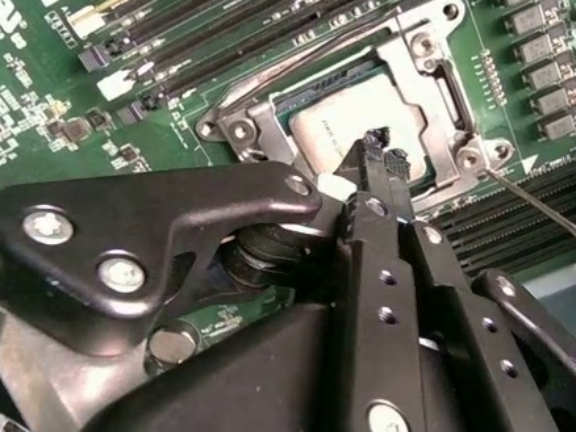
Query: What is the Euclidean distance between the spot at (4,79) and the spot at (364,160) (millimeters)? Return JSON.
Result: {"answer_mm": 133}
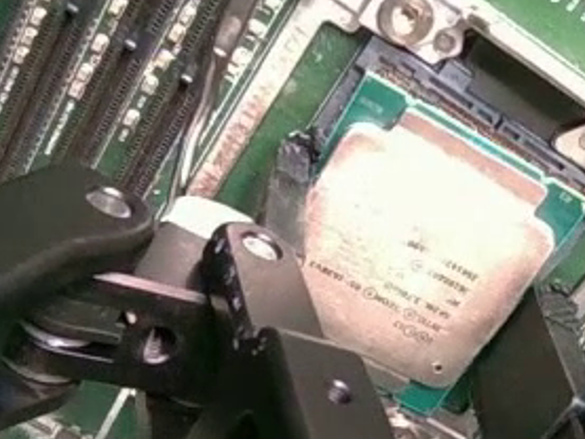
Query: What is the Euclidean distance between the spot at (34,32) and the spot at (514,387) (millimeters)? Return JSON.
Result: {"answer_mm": 97}
